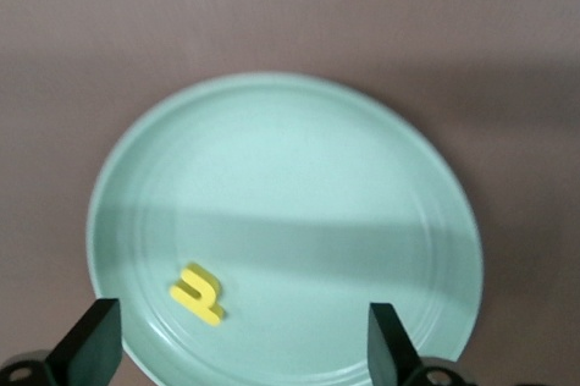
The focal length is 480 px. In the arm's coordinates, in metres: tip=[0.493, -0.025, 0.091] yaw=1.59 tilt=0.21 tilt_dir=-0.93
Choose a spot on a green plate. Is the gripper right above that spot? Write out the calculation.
Green plate: pixel (283, 182)
Spot straight below the gripper: (285, 230)
Gap right in the image ~ -0.001 m
Gap up in the image ~ 0.026 m
Image right, in the arm's axes = (cos(yaw), sin(yaw)) = (cos(1.59), sin(1.59)) = (-0.019, 1.000)
Image up, in the arm's axes = (-sin(yaw), cos(yaw)) = (-1.000, -0.019)
Move = gap right * image right + gap up * image up = -0.001 * (-0.019, 1.000) + 0.026 * (-1.000, -0.019) = (-0.026, -0.001) m
Goal = tip + move = (0.493, -0.025) + (-0.026, -0.001) = (0.467, -0.026) m
Distance to move = sqrt((-0.026)**2 + (-0.001)**2) = 0.026 m
Lined up (within 0.02 m)? 0.026 >= 0.02, so no
